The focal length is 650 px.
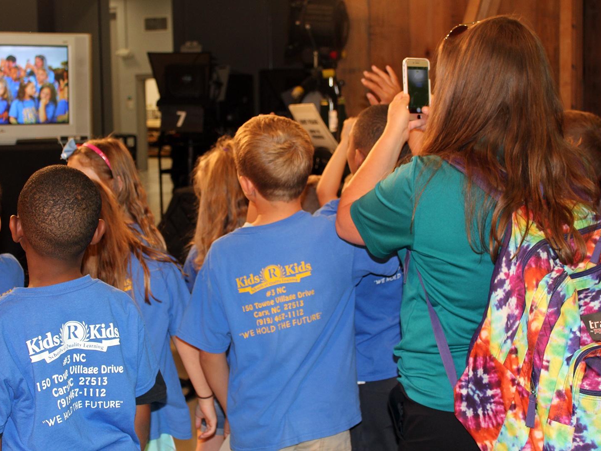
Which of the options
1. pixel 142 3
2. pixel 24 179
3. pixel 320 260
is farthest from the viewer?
pixel 142 3

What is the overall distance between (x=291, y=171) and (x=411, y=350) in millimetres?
604

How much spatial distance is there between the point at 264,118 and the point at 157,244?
58 cm

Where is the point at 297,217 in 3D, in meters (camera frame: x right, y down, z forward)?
(-0.01, -0.02, 1.74)

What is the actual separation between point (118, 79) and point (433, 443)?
11853 millimetres

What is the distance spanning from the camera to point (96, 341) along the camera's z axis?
4.04 ft

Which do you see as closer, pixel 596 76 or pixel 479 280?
pixel 479 280

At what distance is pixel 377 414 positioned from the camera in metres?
1.93

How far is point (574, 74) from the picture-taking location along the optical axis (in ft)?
13.2

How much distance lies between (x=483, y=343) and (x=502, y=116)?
1.45 feet

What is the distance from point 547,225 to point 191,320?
0.96 m

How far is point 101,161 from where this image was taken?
2.20 metres

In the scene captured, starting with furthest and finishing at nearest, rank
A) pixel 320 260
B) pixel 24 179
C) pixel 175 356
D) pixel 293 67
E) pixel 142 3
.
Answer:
pixel 142 3, pixel 293 67, pixel 175 356, pixel 24 179, pixel 320 260

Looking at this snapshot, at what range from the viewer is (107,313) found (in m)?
1.26

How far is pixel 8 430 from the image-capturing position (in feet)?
3.87

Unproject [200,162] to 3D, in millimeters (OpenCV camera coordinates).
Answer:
(-392, -249, 2536)

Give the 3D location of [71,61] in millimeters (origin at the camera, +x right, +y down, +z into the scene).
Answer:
(-1266, -906, 3518)

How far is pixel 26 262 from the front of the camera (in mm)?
2700

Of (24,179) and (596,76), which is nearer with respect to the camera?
(24,179)

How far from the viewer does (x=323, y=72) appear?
17.7ft

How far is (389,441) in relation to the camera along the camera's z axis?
6.20ft

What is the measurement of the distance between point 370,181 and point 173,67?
17.6 ft

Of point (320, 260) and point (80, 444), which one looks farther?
point (320, 260)
